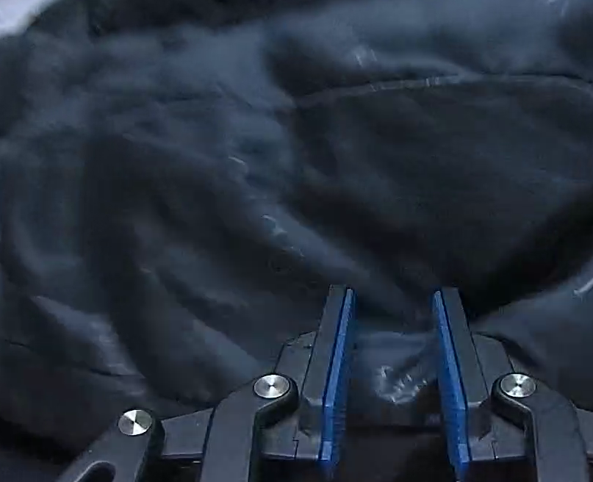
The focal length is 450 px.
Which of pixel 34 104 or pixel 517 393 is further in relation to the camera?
pixel 34 104

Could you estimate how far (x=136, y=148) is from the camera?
185 mm

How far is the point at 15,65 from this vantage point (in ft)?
0.865

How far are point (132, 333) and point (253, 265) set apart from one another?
0.203 feet

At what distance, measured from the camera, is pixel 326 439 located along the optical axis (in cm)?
7.3

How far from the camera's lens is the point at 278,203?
0.156 m

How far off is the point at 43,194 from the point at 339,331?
0.180 metres

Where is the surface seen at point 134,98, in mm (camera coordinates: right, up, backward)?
(-81, 65, -204)

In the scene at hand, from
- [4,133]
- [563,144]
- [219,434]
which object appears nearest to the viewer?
[219,434]

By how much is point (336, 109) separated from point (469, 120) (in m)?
0.046

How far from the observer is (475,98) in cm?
13.1

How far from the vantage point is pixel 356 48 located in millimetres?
151

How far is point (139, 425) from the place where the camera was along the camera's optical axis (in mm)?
74

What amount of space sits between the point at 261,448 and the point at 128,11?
30.6 centimetres

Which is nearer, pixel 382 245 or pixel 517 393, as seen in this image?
pixel 517 393

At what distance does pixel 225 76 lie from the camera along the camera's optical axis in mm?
182

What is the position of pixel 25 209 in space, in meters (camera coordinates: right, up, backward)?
(-0.144, 0.011, -0.208)

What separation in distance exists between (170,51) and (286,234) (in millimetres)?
126

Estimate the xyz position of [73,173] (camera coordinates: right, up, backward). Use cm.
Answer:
(-11.1, 2.9, -20.2)

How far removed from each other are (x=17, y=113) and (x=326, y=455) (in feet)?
0.948

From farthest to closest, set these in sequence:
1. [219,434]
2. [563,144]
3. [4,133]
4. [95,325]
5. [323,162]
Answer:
[4,133] → [95,325] → [323,162] → [563,144] → [219,434]

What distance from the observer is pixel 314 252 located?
0.493 feet

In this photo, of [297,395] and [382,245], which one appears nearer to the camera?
[297,395]
